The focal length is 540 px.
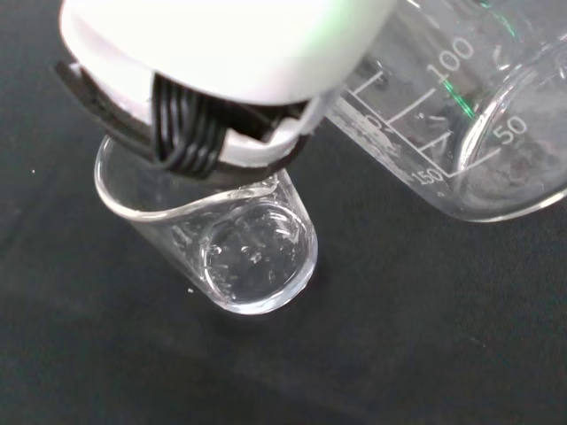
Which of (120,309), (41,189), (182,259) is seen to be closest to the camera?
(182,259)

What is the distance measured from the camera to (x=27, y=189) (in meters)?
0.359

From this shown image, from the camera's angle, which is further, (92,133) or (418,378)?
(92,133)

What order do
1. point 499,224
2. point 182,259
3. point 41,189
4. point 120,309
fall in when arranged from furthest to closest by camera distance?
point 41,189, point 120,309, point 499,224, point 182,259

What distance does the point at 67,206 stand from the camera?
0.341m

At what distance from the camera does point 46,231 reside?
335mm

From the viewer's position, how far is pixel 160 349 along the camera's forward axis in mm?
271

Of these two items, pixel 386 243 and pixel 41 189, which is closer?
pixel 386 243

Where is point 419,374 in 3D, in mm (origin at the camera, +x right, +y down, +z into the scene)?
(56, 69, 230)

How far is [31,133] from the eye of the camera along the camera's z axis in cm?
38.8

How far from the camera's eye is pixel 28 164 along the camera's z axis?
1.221ft

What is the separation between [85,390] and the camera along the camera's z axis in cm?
27.1

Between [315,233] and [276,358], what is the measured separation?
0.211ft

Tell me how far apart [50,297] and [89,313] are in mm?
31

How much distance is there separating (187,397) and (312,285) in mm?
79

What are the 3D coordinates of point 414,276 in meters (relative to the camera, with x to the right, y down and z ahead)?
(0.060, 0.030, 0.254)

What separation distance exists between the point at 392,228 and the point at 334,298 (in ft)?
0.150

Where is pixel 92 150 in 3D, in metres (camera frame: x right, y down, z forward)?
(-0.128, -0.041, 0.361)

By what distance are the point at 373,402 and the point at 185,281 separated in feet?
0.380

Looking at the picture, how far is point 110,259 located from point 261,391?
0.402ft

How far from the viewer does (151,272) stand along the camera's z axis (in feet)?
0.975

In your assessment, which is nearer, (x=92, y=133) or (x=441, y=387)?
(x=441, y=387)

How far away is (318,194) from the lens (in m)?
0.293
